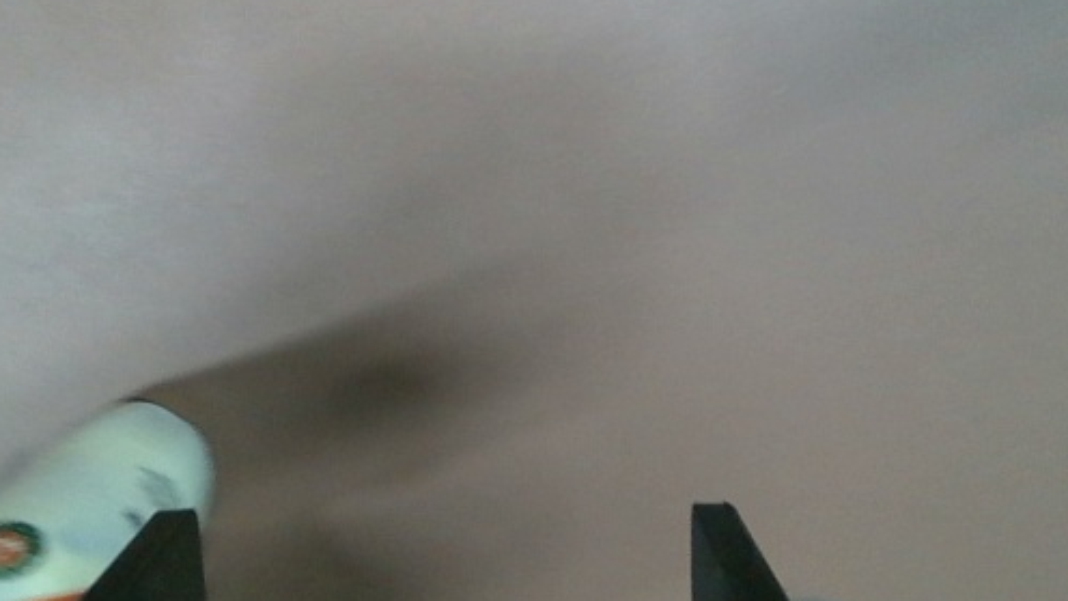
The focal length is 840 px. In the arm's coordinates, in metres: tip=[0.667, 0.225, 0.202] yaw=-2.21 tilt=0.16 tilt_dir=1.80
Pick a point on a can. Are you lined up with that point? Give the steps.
Can: pixel (50, 524)
Spot straight below the gripper: (522, 243)
Gap right in the picture: about -0.163 m
Gap up in the picture: about -0.080 m
Picture right, in the arm's axes = (cos(yaw), sin(yaw)) = (cos(-2.21), sin(-2.21)) = (-0.597, -0.803)
Picture up, in the arm's axes = (-sin(yaw), cos(yaw)) = (0.803, -0.597)
Move = gap right * picture right + gap up * picture up = -0.163 * (-0.597, -0.803) + (-0.080) * (0.803, -0.597) = (0.033, 0.179) m
New position = tip + move = (0.667, 0.225) + (0.033, 0.179) = (0.700, 0.404) m
Distance to move = sqrt(0.033^2 + 0.179^2) = 0.182 m
Lined up (within 0.02 m)? 0.182 >= 0.02, so no
